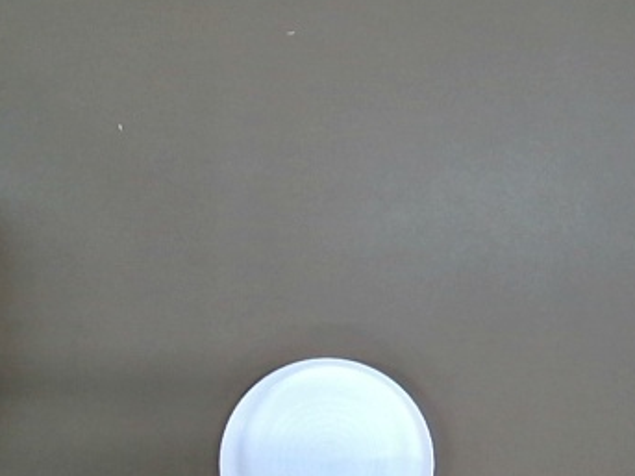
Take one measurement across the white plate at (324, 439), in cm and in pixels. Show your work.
Actual size ≈ 18.2 cm
Opposite edges: (221, 463), (432, 463)
Size in the image = 432 − 221 = 211 px
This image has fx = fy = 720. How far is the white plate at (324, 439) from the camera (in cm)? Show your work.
Distance from the camera = focal length × actual size ÷ size in the image = 720 × 18.2 ÷ 211 = 62.1 cm
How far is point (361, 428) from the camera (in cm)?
62.9
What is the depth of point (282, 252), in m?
0.623
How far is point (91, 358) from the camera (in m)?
0.622
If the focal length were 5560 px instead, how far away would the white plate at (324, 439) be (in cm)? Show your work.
Distance from the camera = focal length × actual size ÷ size in the image = 5560 × 18.2 ÷ 211 = 479.6 cm
